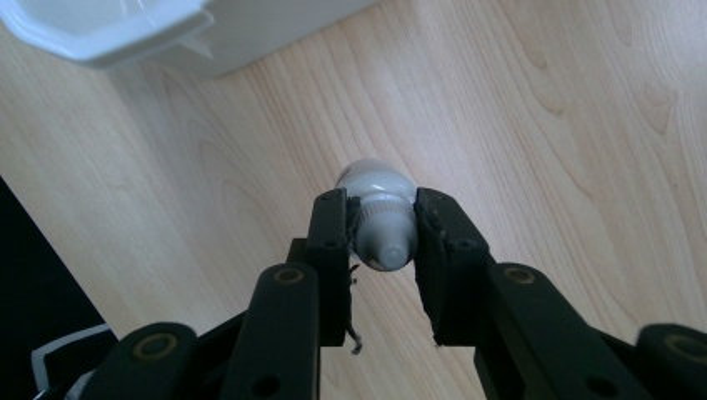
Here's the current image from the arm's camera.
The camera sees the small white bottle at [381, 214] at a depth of 99 mm.
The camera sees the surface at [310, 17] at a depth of 191 mm.
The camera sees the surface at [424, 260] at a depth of 94 mm.
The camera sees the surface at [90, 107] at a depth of 226 mm.
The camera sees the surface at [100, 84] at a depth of 224 mm.
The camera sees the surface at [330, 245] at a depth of 80 mm.
